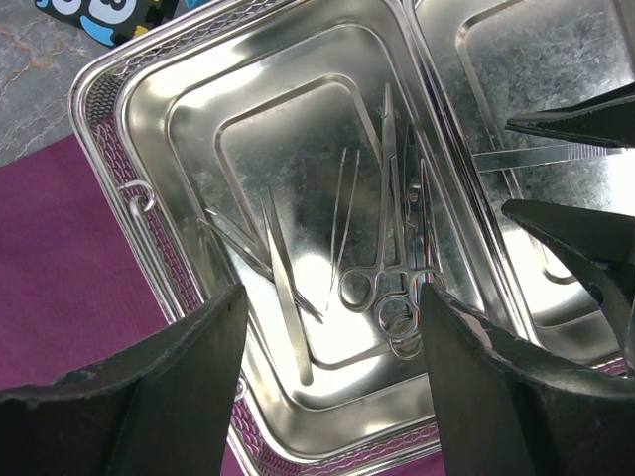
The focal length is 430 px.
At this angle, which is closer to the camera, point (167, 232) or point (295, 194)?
point (167, 232)

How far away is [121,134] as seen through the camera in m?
0.226

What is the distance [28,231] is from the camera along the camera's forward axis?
0.961 ft

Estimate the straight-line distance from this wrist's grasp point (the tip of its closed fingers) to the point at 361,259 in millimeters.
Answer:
127

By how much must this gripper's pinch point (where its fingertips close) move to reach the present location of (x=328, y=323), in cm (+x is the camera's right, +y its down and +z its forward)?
(0.3, 3.7, 13.3)

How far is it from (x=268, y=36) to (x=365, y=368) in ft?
0.706

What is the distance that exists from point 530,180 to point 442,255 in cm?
7.1

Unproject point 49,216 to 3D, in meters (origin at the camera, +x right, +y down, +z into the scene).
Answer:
(-0.178, -0.014, 0.291)

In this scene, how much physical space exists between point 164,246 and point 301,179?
9.2 centimetres

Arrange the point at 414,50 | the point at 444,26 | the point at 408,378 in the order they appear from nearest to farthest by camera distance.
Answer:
the point at 414,50 < the point at 444,26 < the point at 408,378

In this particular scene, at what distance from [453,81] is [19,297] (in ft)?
1.048

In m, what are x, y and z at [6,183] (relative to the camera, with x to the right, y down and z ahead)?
(-0.205, -0.036, 0.290)

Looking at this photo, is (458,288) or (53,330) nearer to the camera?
(458,288)

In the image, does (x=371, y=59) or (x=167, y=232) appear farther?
(x=371, y=59)

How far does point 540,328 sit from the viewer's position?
0.274m

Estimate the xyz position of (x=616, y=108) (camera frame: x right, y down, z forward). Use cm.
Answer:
(10.7, -4.6, 14.7)

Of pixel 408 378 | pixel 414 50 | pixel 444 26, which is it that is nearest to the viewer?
pixel 414 50

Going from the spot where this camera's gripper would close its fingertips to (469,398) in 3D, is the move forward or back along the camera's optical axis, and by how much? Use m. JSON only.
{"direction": "back", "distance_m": 0.058}

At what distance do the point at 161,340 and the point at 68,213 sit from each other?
23.6cm

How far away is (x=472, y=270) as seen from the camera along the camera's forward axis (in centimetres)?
27.1

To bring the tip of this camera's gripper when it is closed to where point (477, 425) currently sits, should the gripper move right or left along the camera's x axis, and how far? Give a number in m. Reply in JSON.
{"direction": "right", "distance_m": 0.028}

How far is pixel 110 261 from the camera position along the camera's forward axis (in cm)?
29.2

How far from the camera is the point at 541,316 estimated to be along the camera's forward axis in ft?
0.897

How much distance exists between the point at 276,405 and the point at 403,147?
0.186 metres

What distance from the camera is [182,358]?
8.7 cm

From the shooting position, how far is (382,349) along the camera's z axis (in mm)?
283

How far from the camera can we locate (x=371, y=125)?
262 millimetres
